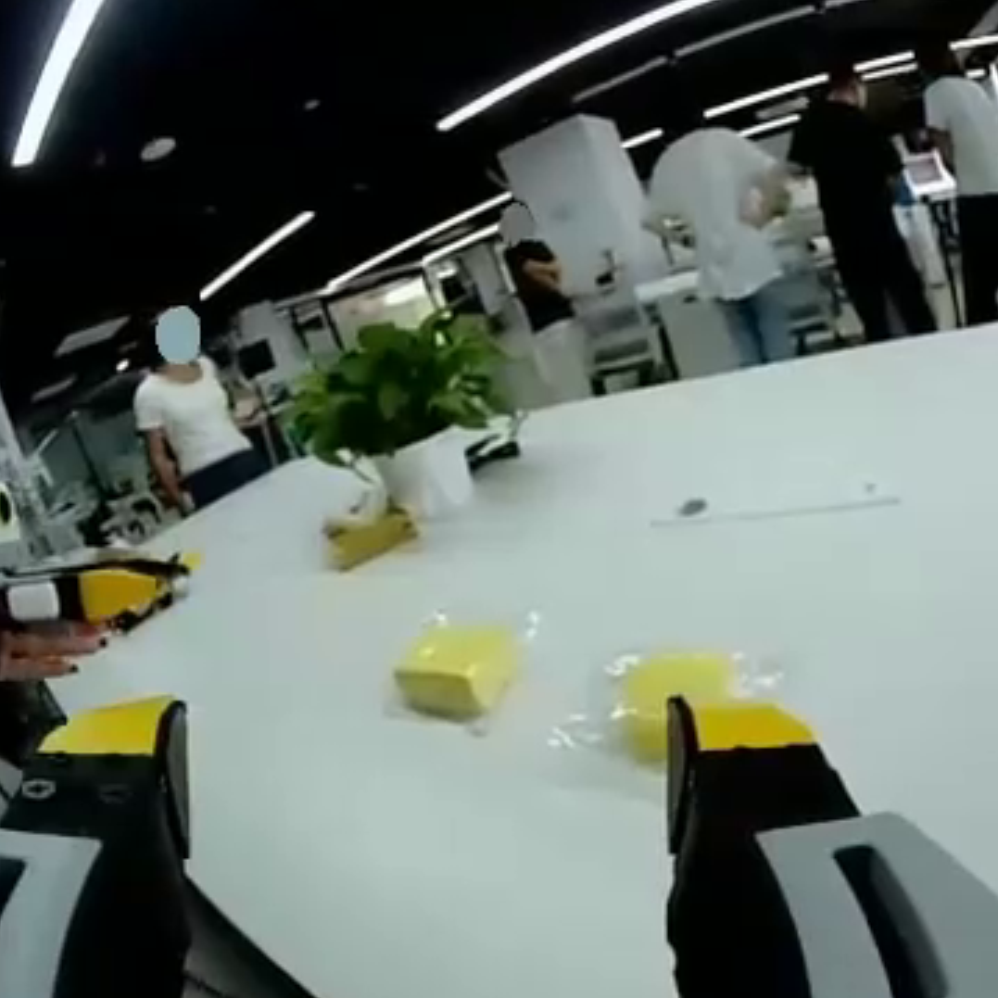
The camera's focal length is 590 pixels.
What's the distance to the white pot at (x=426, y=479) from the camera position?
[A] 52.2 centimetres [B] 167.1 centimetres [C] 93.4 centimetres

C

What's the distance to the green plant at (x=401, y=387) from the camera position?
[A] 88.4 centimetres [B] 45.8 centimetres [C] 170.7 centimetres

A

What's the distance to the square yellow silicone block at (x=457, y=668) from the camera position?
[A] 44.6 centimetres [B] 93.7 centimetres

A

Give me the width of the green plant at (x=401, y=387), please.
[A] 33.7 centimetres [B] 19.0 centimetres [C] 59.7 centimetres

B

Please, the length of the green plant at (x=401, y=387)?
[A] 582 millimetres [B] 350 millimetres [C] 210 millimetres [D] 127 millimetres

B

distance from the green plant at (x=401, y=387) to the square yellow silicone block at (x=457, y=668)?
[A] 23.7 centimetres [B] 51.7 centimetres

B

